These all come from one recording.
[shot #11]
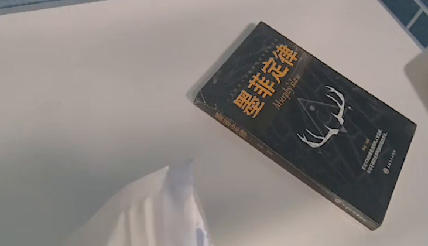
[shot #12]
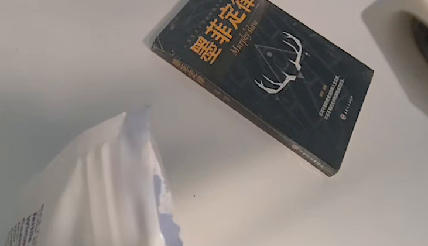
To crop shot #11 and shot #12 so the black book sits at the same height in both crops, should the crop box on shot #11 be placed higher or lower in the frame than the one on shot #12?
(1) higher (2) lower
2
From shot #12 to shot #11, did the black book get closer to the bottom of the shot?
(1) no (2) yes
2
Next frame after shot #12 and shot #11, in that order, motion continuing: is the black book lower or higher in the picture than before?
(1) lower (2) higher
1
